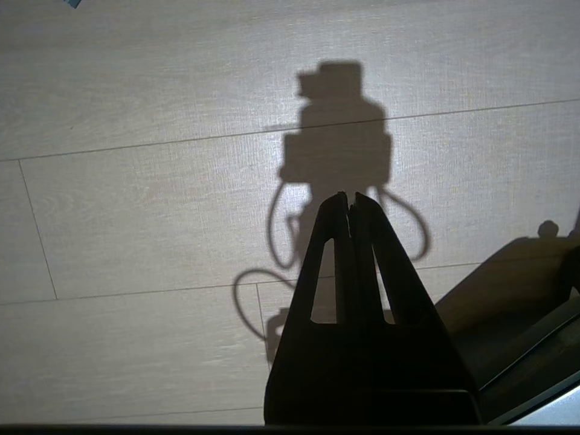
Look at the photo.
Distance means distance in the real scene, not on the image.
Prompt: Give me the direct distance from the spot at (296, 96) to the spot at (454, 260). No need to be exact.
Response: 0.29 m

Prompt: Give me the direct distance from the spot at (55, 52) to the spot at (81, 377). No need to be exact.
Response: 0.45 m

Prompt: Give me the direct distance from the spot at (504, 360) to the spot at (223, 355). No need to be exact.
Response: 0.38 m

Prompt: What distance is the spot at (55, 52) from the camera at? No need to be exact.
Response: 0.49 m

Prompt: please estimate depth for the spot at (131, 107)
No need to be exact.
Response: 0.50 m

